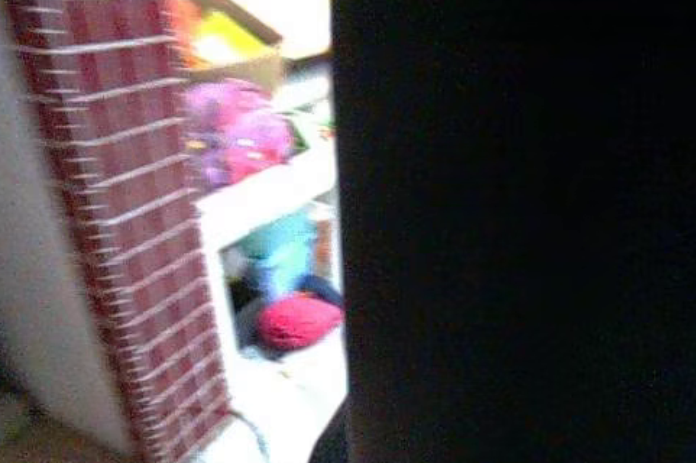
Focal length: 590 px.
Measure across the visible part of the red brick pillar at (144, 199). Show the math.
True span ≈ 15.6 cm
Edges: (67, 219), (191, 188)
Span in the image = √((191 − 67)² + (219 − 188)²) = 128 px
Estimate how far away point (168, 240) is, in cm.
78.8
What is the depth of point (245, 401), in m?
1.08
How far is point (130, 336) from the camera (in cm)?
77.6
